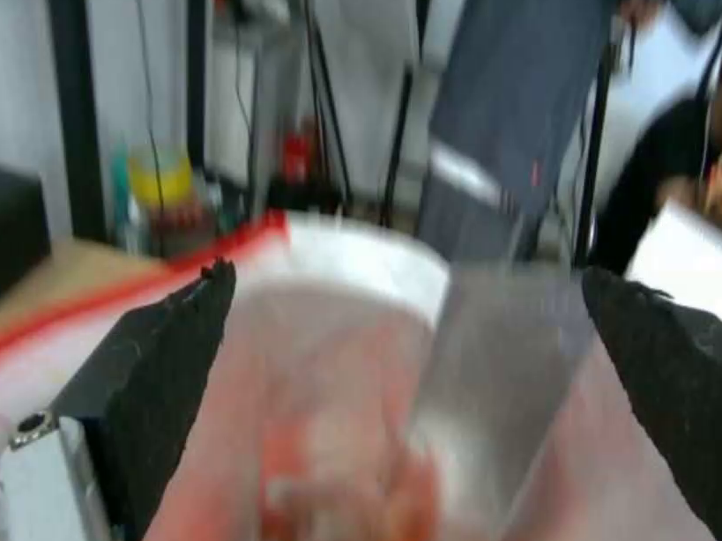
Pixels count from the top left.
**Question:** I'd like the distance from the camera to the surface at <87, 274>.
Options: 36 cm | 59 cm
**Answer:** 59 cm

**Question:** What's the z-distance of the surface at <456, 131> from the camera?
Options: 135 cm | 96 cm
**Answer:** 96 cm

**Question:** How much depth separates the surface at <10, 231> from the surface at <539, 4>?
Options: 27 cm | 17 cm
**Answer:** 27 cm

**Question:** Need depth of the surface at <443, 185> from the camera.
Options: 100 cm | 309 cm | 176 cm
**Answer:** 100 cm

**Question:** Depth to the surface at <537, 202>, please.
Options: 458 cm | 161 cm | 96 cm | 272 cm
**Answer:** 96 cm

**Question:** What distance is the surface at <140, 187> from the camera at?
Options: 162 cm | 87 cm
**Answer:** 87 cm

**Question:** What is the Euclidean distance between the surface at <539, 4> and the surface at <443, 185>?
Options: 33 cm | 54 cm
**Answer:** 33 cm

